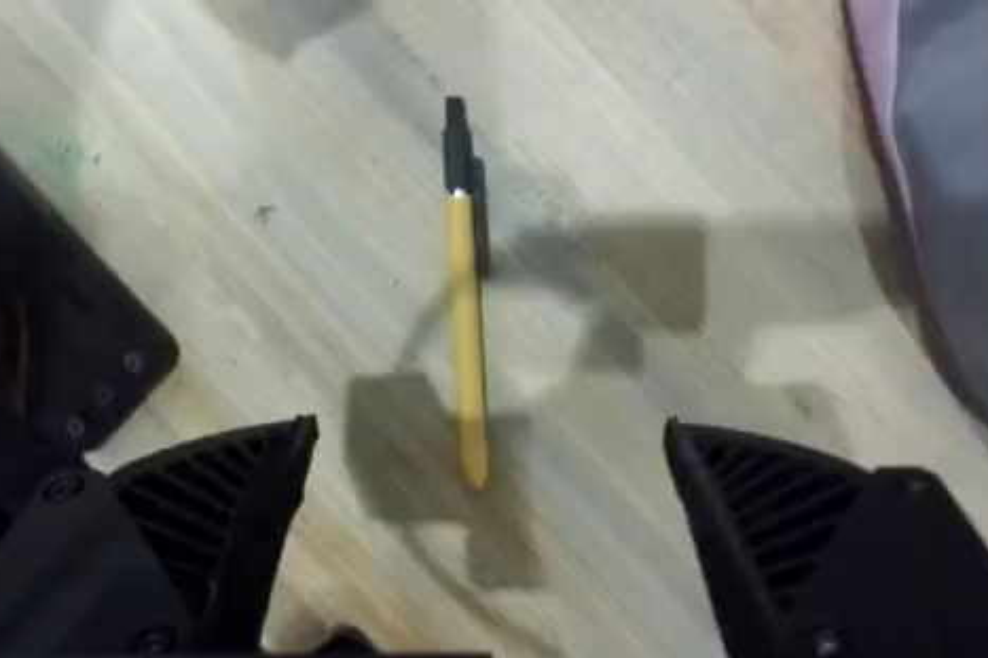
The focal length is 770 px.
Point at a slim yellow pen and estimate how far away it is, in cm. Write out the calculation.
Pixel: (458, 140)
Edge pixels: (459, 100), (475, 489)
Apparent span = sqrt((475 - 459)^2 + (489 - 100)^2) = 389 px
Real span ≈ 14.8 cm
Depth = focal length * real span / apparent span = 770 * 14.8 / 389 = 29.3 cm
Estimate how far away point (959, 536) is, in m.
0.12
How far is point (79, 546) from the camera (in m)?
0.14
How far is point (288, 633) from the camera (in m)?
0.34
